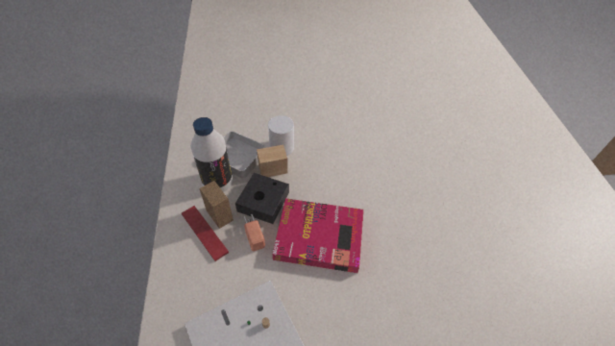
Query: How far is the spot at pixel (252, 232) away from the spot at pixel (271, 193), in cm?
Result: 8.2 centimetres.
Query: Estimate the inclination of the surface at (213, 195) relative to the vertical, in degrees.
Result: 89 deg.
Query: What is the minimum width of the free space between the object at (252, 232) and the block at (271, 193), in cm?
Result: 0.7 centimetres.
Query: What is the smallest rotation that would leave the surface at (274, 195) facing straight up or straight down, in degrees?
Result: 0 deg.
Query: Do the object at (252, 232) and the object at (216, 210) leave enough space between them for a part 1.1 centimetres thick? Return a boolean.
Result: True
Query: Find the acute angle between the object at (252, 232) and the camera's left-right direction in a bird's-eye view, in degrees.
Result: 68 deg.
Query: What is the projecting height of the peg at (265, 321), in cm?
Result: 1.5 centimetres.
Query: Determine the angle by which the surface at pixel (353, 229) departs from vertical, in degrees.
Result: 90 deg.
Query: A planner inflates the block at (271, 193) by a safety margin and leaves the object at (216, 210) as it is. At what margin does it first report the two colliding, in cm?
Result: 1.4 centimetres.
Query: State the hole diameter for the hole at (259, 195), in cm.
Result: 2.0 centimetres.
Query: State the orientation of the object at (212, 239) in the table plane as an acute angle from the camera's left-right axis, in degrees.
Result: 51 deg.
